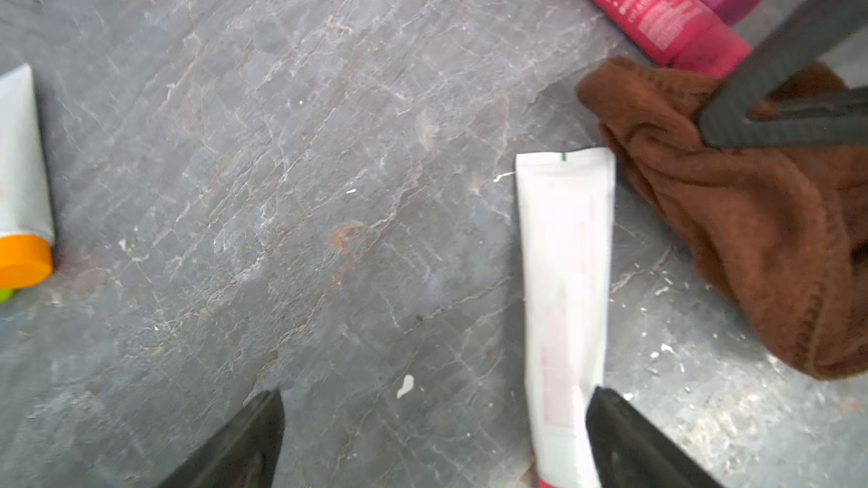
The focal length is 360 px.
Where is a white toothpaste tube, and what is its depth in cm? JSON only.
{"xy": [565, 182], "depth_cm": 18.4}
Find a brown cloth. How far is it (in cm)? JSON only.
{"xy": [808, 229], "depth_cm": 12.3}
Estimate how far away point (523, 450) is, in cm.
16.3
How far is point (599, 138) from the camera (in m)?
0.197
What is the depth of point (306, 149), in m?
0.226
